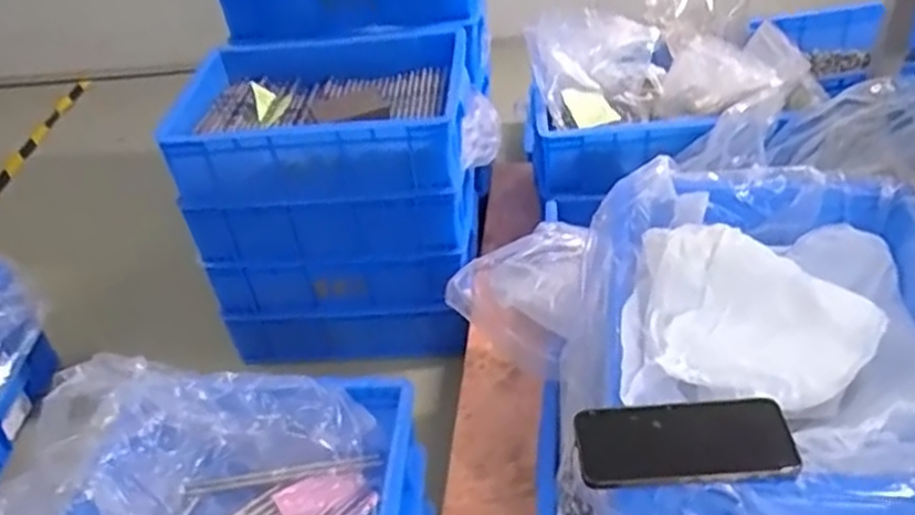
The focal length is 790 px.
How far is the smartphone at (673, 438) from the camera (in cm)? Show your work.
Opposite edges: (576, 451), (792, 437)
Actual span parallel to the image plane: about 17.0 cm
Span in the image = sqrt((792 - 576)^2 + (451 - 437)^2) = 216 px
Depth = focal length * actual span / span in the image = 790 * 17.0 / 216 = 62.2 cm
